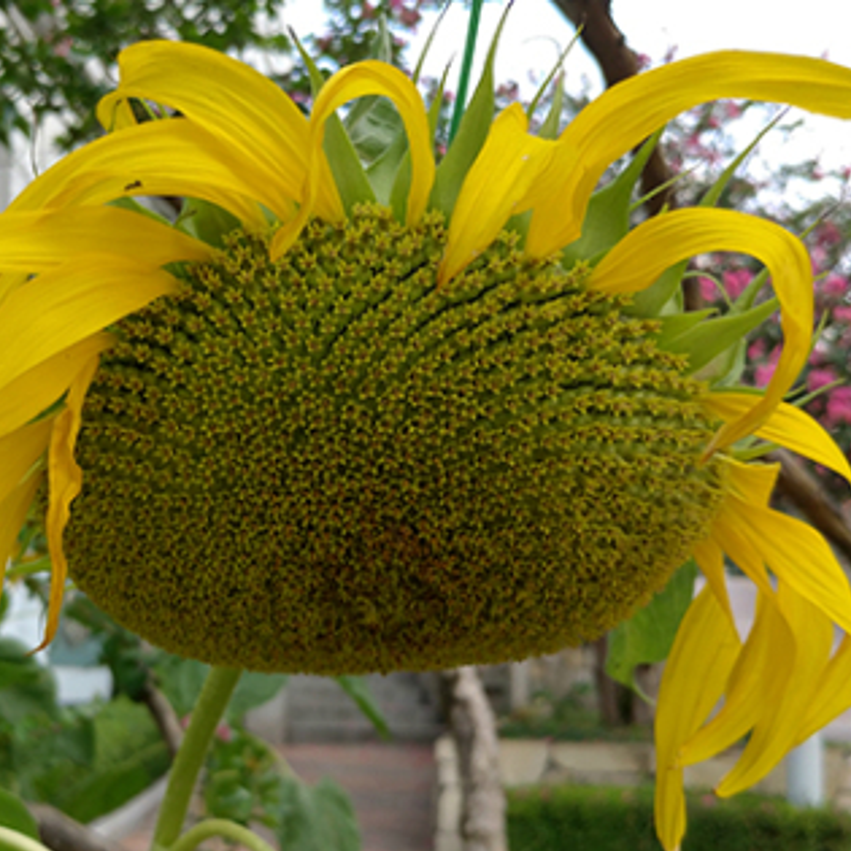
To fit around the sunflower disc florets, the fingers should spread 8.2 inches.
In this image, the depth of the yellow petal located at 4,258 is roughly 20.9 inches.
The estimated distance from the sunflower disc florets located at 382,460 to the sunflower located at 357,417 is 0.7 inches.
